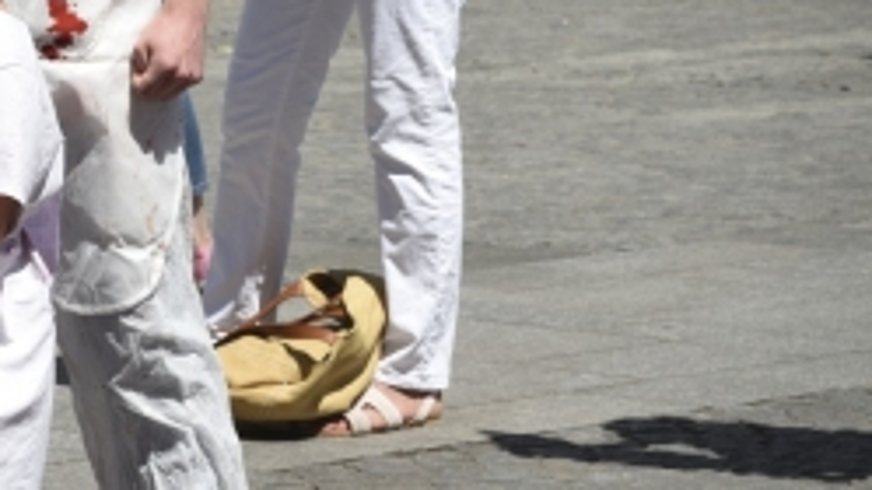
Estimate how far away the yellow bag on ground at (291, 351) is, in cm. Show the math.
Edges: (215, 350), (381, 350)
True size ≈ 31.2 cm
Size in the image = 381 - 215 = 166 px
Focal length ≈ 3830 px
Depth = focal length · true size / size in the image = 3830 · 31.2 / 166 = 719.9 cm
